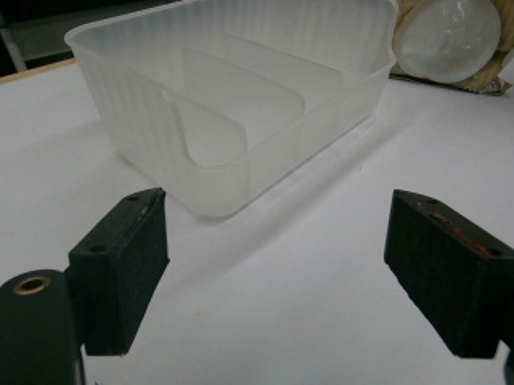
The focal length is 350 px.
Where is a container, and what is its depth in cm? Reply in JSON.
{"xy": [241, 105], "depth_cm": 26.8}
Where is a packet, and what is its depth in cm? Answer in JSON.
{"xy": [458, 36], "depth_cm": 34.1}
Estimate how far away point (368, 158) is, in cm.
27.9
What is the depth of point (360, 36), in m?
0.311
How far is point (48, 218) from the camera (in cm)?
22.6
